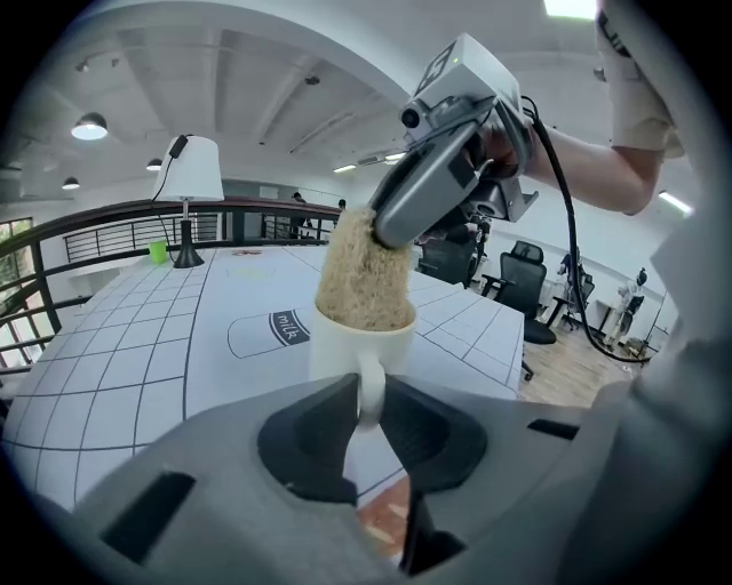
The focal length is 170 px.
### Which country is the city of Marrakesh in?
Marrakesh is in Morocco.

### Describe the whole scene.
A gripper holds a white mug by its handle at a table with a grid pattern, while a second gripper held by a person has a fuzzy beige object at the mug's opening. A lamp and a small green object stand on the far side of the table. Behind them are a railing, black office chairs and ceiling lights in a large, bright room.

### Does the surface at 283,298 or the single white cup @ 364,339 sit farther from the camera?
surface at 283,298

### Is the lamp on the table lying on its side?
No, it's upright.

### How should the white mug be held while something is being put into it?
Grip the handle firmly and keep it upright.

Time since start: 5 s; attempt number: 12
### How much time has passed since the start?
5 s

